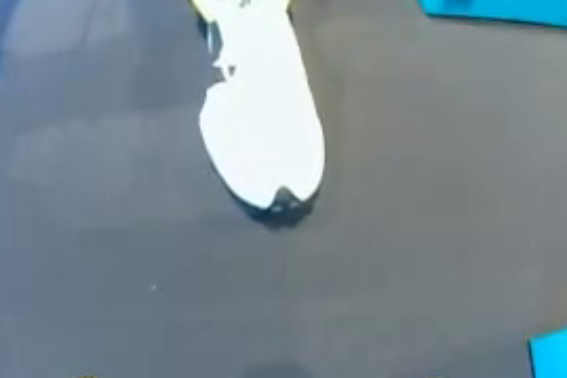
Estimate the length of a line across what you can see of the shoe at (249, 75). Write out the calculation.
True span ≈ 8.4 cm
Endpoints: (212, 86), (301, 61)
Span in pixels = √((301 - 212)² + (86 - 61)²) = 92 px
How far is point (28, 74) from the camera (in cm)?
48.9
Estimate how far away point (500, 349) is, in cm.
35.7
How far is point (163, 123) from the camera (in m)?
0.45
